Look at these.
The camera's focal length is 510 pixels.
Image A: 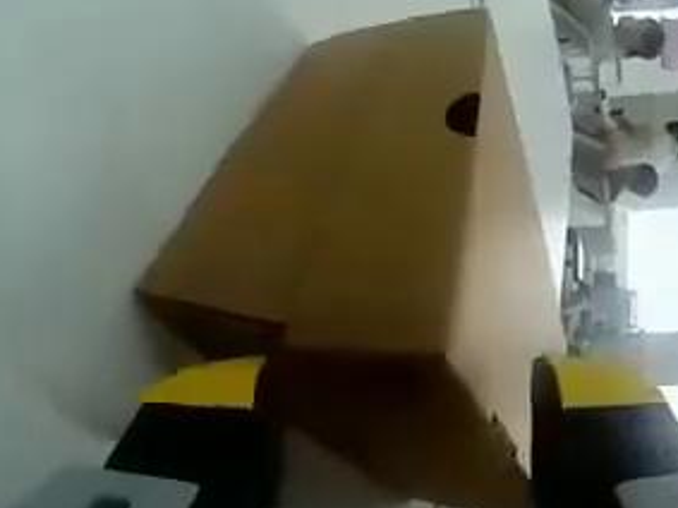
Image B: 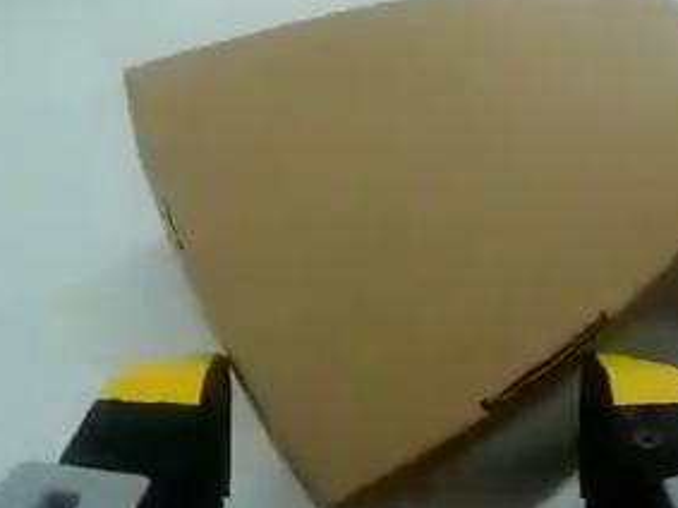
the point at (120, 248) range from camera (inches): 9.1
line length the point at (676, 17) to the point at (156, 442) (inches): 11.5
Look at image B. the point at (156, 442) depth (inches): 3.2
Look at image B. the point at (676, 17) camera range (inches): 8.1
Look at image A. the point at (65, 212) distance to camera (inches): 5.4
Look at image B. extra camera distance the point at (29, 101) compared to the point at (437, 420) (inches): 7.4
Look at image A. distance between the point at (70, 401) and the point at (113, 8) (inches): 4.9
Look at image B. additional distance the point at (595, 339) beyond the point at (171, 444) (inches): 1.2
